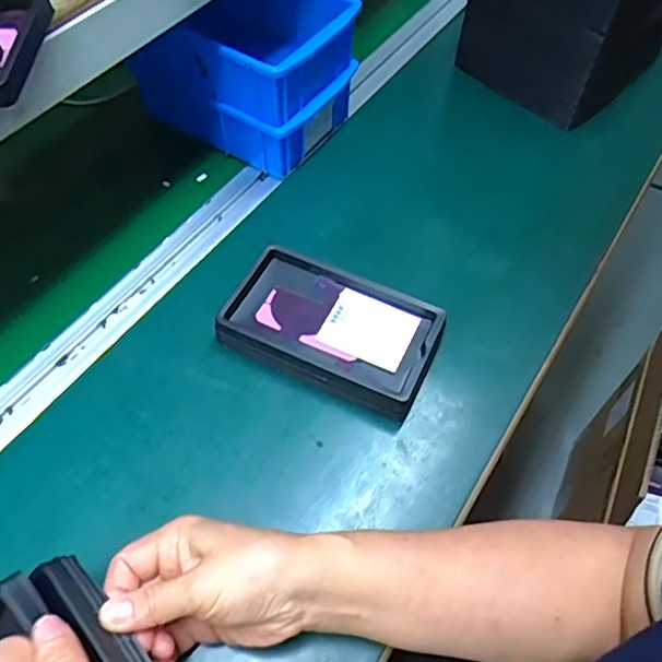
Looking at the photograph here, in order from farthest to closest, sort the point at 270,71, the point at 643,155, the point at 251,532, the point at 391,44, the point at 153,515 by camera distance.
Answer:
1. the point at 391,44
2. the point at 643,155
3. the point at 270,71
4. the point at 153,515
5. the point at 251,532

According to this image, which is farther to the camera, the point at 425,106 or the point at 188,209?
the point at 425,106

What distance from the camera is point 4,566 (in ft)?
1.31

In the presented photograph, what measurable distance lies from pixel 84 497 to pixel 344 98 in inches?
16.98

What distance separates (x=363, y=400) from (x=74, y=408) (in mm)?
219

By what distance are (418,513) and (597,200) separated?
1.846 ft

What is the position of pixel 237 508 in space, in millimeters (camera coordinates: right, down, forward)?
(-64, 121, 422)

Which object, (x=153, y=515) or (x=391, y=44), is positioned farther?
(x=391, y=44)

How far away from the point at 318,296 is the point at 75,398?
0.20 m

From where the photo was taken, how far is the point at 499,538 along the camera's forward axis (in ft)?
1.23

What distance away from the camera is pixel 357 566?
0.35m

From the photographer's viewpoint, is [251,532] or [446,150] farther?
[446,150]

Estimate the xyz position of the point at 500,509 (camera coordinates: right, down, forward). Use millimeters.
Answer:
(388, 408, 1416)

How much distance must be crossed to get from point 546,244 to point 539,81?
0.35m

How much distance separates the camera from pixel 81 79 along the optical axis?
1.319 feet

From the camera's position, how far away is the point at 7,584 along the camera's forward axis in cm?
31.5

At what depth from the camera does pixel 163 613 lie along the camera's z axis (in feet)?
1.08

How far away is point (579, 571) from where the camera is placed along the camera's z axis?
35.4cm

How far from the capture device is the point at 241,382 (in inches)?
18.79

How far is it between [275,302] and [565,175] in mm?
462

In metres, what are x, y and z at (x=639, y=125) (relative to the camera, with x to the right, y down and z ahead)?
(0.313, -0.209, 0.628)

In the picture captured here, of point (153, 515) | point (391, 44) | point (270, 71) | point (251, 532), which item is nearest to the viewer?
point (251, 532)

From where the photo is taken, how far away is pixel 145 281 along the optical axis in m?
0.54
